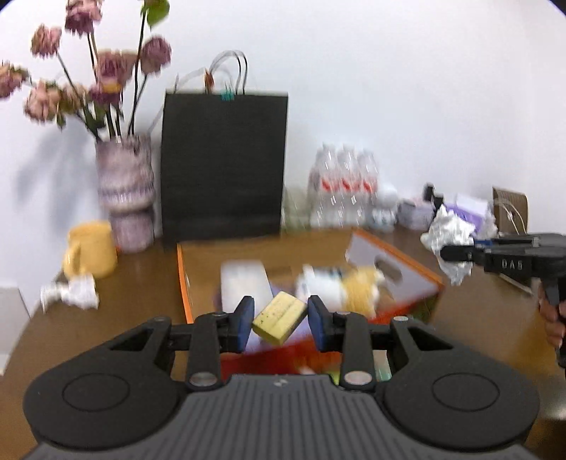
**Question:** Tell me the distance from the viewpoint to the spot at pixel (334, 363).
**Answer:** Around 27.1 centimeters.

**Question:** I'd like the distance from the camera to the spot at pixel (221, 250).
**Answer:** I'd estimate 41.1 centimeters.

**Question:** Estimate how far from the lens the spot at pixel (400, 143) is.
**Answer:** Depth: 73.1 centimeters.

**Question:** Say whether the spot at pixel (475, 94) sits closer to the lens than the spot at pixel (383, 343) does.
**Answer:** No

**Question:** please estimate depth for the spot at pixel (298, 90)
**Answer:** Maybe 59.1 centimeters.

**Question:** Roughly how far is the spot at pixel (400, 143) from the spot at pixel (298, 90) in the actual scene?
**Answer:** That's roughly 36.7 centimeters.

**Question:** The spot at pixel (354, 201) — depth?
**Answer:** About 70.6 centimeters.

